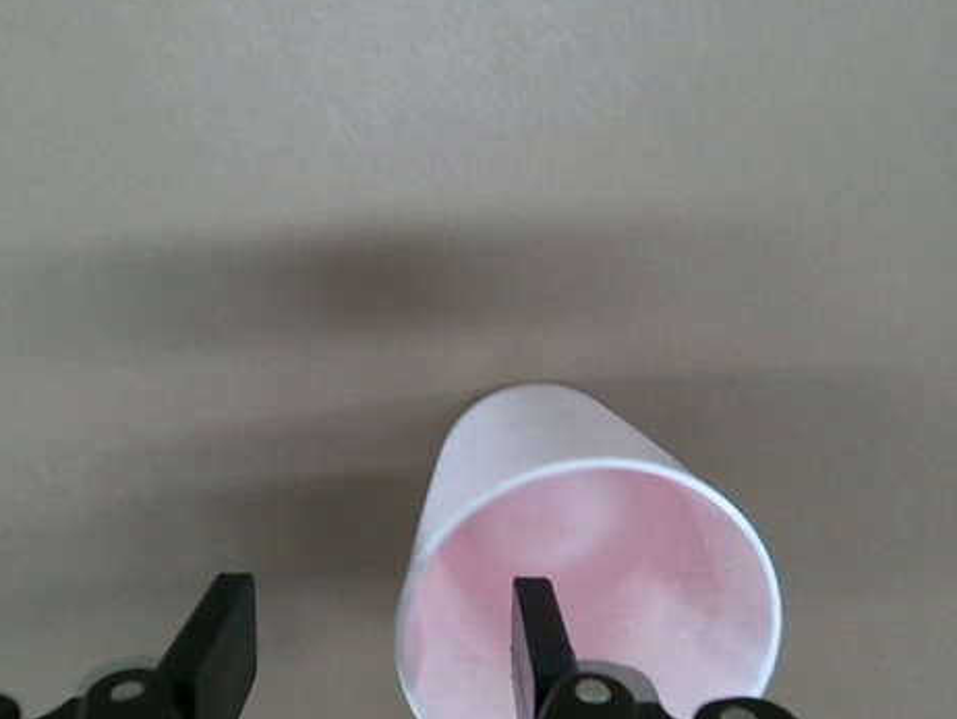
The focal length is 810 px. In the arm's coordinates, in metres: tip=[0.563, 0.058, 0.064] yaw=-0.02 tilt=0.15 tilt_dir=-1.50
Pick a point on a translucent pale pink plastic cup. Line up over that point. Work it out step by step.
Translucent pale pink plastic cup: at (686, 566)
Spot straight below the gripper: (394, 474)
Offset right in the image ≈ 0.072 m
Offset up in the image ≈ -0.006 m
Image right, in the arm's axes = (cos(yaw), sin(yaw)) = (cos(-0.02), sin(-0.02)) = (1.000, -0.020)
Image up, in the arm's axes = (-sin(yaw), cos(yaw)) = (0.020, 1.000)
Move = offset right × image right + offset up × image up = 0.072 × (1.000, -0.020) + (-0.006) × (0.020, 1.000) = (0.072, -0.007) m
New position = tip + move = (0.563, 0.058) + (0.072, -0.007) = (0.635, 0.051) m
Length of the move = √(0.072² + (-0.007)²) = 0.072 m
Lined up to begin with (within 0.02 m)? 0.072 ≥ 0.02, so no
